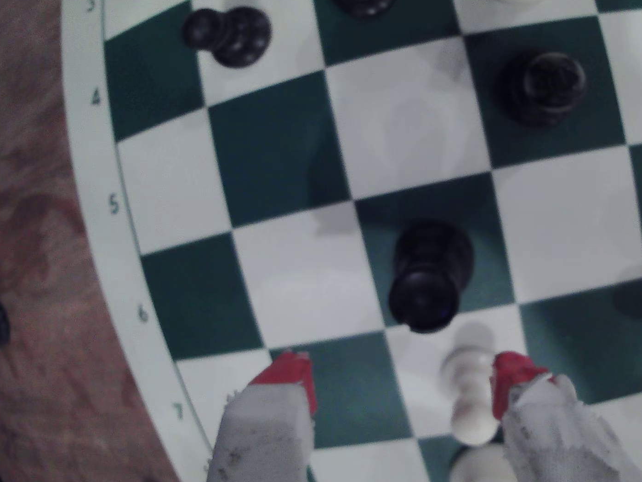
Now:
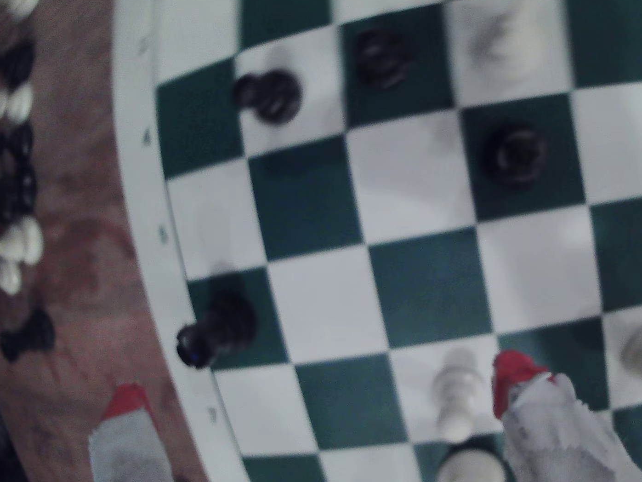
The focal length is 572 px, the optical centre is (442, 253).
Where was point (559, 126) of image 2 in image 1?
[591, 52]
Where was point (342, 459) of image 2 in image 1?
[334, 459]
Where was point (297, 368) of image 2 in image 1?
[273, 353]
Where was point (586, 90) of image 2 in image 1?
[617, 13]
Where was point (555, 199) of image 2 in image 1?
[588, 139]
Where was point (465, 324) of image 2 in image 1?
[480, 294]
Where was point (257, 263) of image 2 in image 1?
[221, 230]
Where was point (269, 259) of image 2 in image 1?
[235, 224]
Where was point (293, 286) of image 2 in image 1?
[264, 256]
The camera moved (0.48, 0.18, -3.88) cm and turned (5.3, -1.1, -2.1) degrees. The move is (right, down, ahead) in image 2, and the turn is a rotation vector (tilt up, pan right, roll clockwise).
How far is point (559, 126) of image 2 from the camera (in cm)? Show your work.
Match in image 1: (591, 52)
Lens distortion: too large to triangulate
Depth: about 18.0 cm
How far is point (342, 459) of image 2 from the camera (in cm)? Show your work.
Match in image 1: (334, 459)
Lens distortion: too large to triangulate
Depth: about 20.2 cm
